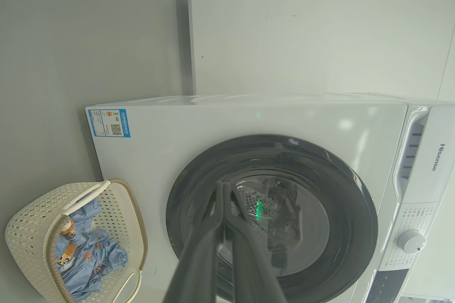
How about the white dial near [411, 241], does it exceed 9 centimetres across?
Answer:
nope
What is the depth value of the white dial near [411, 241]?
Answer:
15.8 inches
